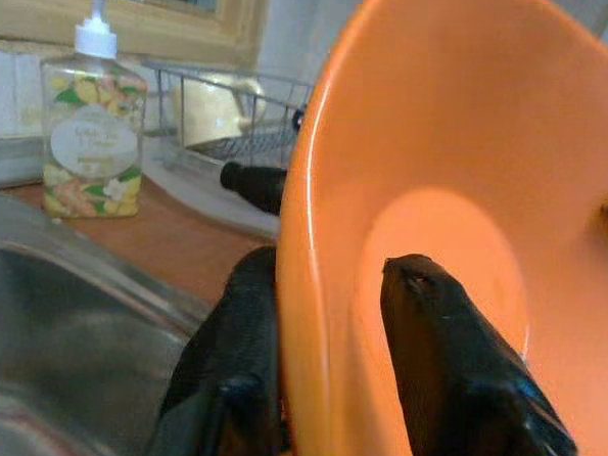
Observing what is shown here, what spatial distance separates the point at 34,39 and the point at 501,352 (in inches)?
18.61

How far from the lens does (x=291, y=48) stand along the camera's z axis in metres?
0.77

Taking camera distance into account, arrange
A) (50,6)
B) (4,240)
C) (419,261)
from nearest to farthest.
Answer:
(419,261) < (4,240) < (50,6)

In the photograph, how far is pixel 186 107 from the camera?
0.47 metres

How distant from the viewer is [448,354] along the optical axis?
0.06 metres

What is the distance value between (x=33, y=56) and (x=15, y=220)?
0.572 ft

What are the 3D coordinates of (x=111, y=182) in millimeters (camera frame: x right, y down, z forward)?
(-162, -38, 348)

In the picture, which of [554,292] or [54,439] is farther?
[54,439]

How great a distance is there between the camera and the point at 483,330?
0.07 m

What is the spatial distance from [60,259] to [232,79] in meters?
0.29

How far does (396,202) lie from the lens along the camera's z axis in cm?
14.9

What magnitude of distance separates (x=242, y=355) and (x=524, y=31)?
0.14 m

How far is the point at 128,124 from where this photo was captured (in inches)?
13.27

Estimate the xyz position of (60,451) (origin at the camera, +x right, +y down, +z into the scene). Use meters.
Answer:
(-0.185, 0.170, 0.310)

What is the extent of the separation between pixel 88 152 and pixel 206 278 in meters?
0.14

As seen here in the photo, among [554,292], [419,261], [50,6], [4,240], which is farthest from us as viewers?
[50,6]

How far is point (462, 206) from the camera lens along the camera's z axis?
0.559 feet

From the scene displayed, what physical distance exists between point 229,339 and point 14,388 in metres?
0.35

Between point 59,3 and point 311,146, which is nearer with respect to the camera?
point 311,146

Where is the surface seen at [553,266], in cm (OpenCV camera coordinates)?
(10.9, 1.7, 18.1)

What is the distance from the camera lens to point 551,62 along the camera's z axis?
0.15 metres

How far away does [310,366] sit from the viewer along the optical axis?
2.55 inches

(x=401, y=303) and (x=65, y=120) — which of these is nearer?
(x=401, y=303)
